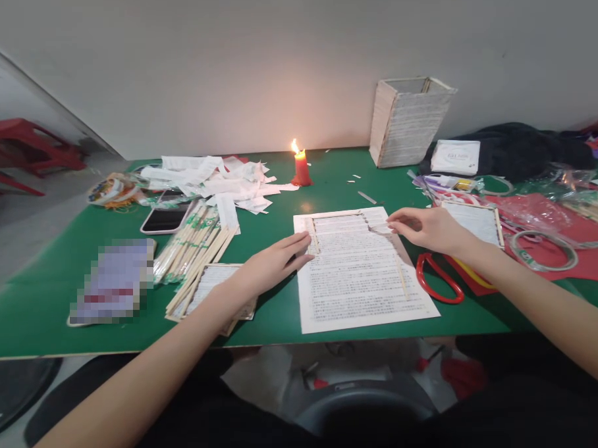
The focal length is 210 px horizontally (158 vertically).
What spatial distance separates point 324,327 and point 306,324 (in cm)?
2.5

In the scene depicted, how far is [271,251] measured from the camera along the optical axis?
316 millimetres

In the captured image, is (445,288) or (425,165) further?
(425,165)

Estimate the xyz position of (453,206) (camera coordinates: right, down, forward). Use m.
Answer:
(0.309, -0.047, 0.378)

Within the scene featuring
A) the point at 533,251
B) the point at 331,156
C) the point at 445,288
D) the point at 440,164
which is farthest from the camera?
the point at 331,156

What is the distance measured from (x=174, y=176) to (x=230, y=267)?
305mm

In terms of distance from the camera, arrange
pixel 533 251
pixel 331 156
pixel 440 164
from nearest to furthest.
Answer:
pixel 533 251 < pixel 440 164 < pixel 331 156

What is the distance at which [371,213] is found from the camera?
0.41 metres

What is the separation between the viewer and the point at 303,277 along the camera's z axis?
33.3cm

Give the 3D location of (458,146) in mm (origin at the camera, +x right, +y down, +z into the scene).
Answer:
(379, -247, 443)

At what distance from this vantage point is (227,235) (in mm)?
418

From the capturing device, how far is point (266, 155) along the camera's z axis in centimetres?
60.5

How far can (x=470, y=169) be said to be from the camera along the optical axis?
0.42 m

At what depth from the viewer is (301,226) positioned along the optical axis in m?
0.40

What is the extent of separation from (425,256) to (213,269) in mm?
352

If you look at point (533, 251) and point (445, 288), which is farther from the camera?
point (533, 251)

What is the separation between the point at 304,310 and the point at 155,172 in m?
0.48

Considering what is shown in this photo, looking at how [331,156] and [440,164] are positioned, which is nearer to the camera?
[440,164]

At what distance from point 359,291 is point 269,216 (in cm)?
25.7

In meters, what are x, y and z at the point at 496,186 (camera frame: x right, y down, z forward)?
(0.463, -0.116, 0.428)

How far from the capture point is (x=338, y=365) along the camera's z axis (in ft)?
2.64

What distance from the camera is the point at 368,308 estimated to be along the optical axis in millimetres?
286

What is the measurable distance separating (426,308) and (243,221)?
372mm
